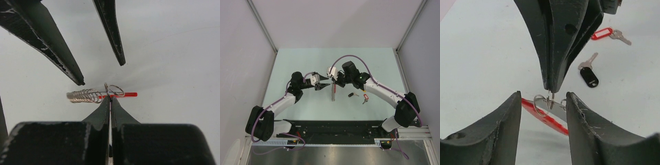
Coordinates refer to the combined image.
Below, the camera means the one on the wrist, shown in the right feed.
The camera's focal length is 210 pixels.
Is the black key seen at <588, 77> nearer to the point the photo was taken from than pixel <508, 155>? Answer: No
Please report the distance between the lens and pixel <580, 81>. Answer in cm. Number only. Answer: 39.7
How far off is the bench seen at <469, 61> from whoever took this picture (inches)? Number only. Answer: 20.3
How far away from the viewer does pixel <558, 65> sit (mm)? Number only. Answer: 162
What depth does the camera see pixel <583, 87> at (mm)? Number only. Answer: 388
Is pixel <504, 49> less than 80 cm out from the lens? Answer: Yes
